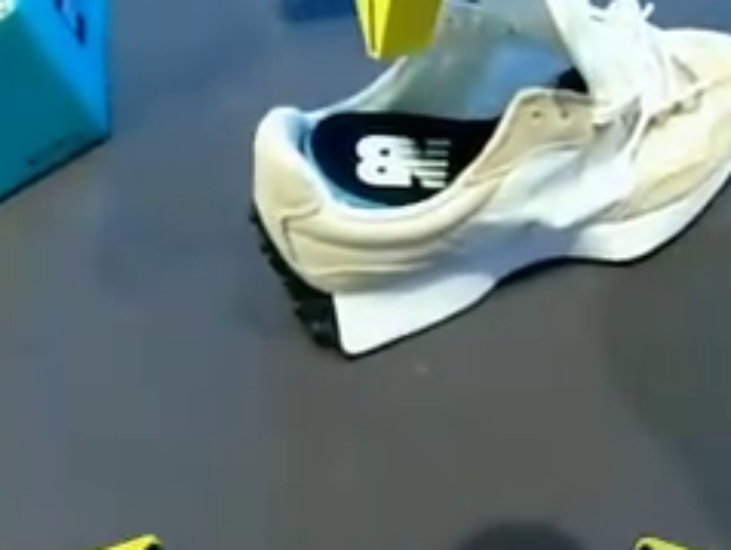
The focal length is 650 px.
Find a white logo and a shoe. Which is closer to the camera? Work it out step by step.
White logo: pixel (391, 158), depth ~ 28.7 cm
Shoe: pixel (563, 127), depth ~ 25.5 cm
Compare the depths: 25.5 < 28.7
Answer: shoe
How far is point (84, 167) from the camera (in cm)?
45.3
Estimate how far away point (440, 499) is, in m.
0.289
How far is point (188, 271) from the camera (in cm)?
38.2
